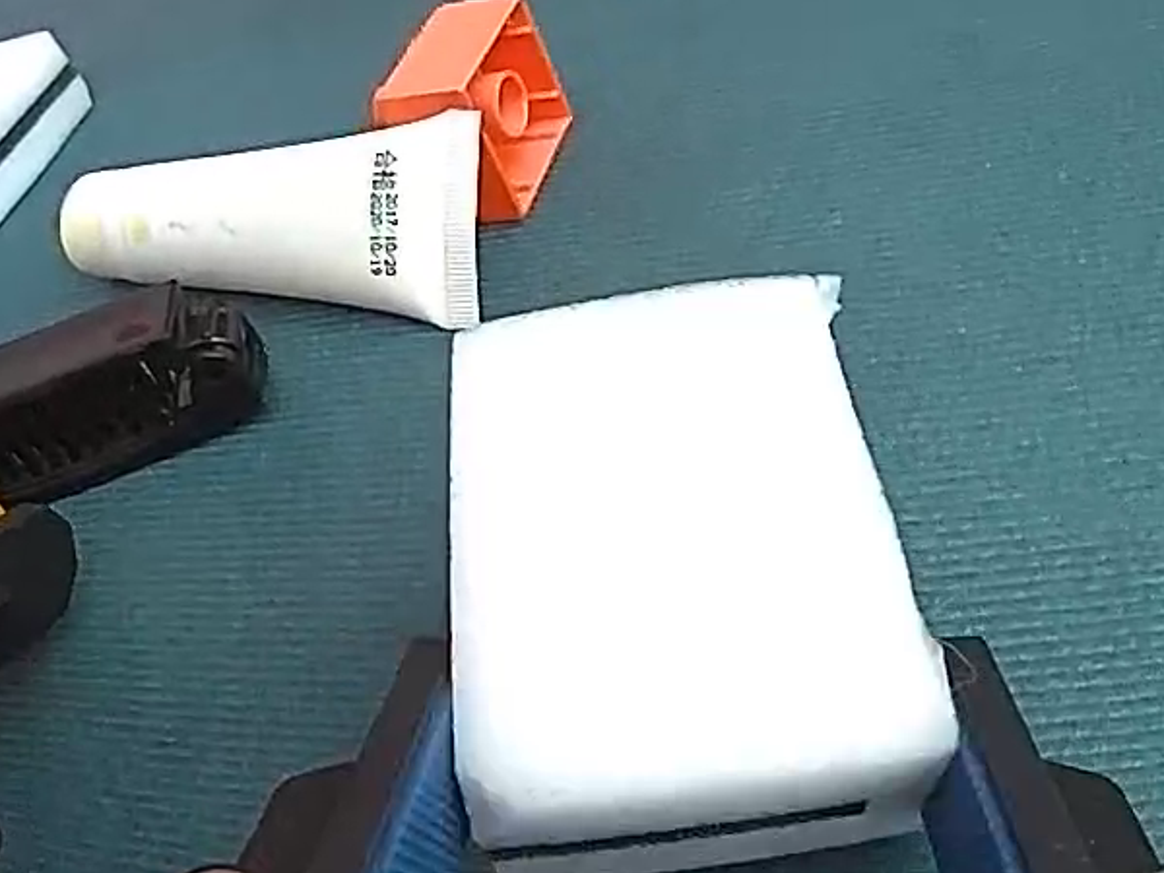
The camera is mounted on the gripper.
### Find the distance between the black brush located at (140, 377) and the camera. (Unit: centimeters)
18.5 centimeters from the camera.

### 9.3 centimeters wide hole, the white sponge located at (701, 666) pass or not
yes

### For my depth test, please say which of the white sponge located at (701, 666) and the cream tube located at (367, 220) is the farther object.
That's the cream tube.

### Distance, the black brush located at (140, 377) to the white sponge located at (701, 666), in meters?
They're about 0.125 meters apart.

